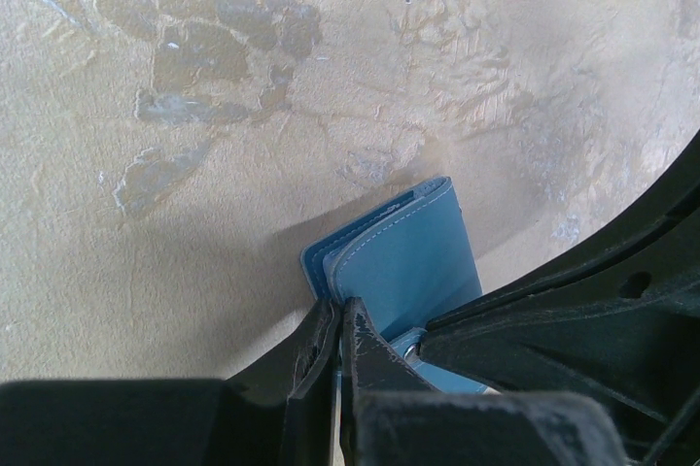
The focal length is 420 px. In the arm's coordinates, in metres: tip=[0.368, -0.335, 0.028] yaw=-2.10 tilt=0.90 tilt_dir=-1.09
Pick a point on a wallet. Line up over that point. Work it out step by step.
Wallet: at (393, 261)
Spot straight below the gripper: (319, 297)
Gap right in the image ≈ 0.022 m
Gap up in the image ≈ 0.014 m
Image right, in the arm's axes = (cos(yaw), sin(yaw)) = (cos(-2.10), sin(-2.10)) = (-0.505, -0.863)
Image up, in the arm's axes = (-sin(yaw), cos(yaw)) = (0.863, -0.505)
Move = gap right × image right + gap up × image up = 0.022 × (-0.505, -0.863) + 0.014 × (0.863, -0.505) = (0.001, -0.026) m
Target = tip + move = (0.368, -0.335) + (0.001, -0.026) = (0.369, -0.361) m
Length of the move = √(0.001² + (-0.026)²) = 0.026 m
Lined up already (within 0.02 m)? 0.026 ≥ 0.02, so no
